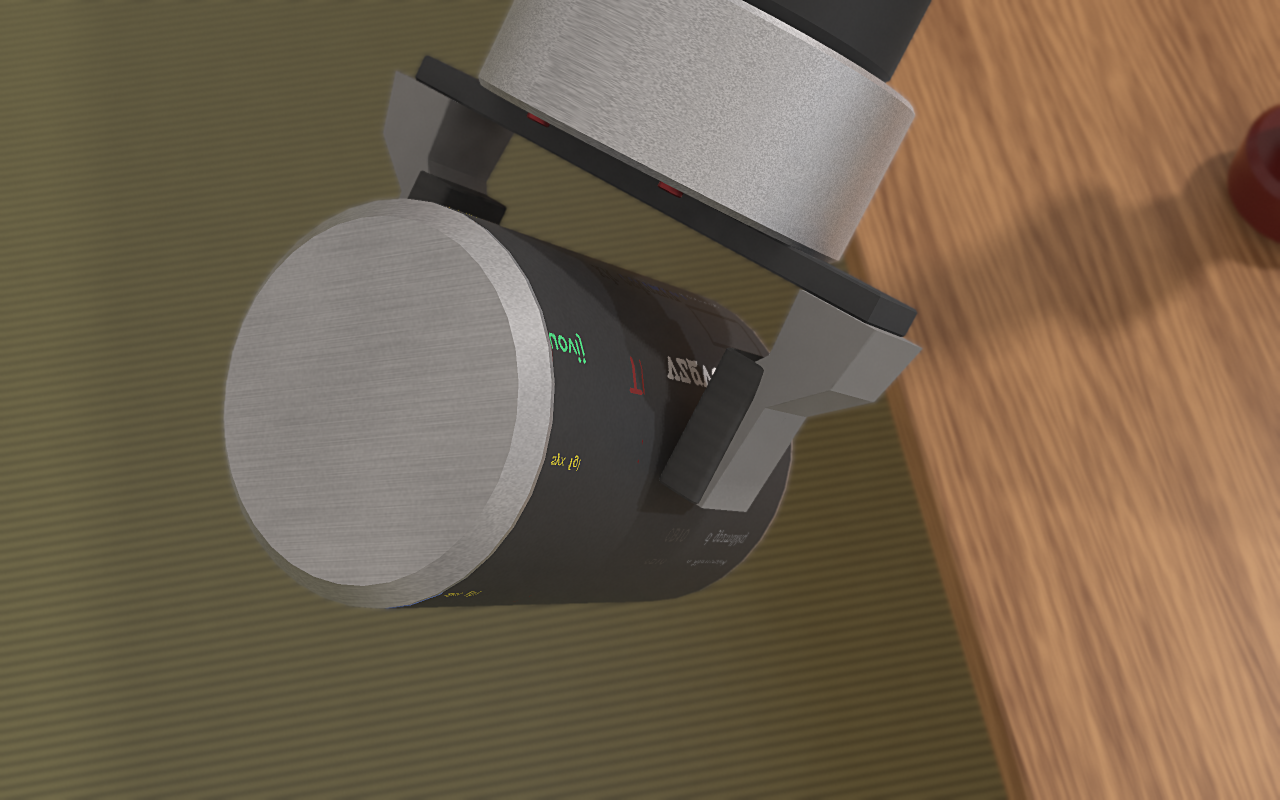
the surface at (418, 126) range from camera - 335 mm
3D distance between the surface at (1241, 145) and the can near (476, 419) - 603 mm
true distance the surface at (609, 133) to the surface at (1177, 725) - 465 mm
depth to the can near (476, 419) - 268 mm
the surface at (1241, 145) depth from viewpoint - 764 mm
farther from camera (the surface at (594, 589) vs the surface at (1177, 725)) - the surface at (1177, 725)
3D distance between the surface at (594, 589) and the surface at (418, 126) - 105 mm
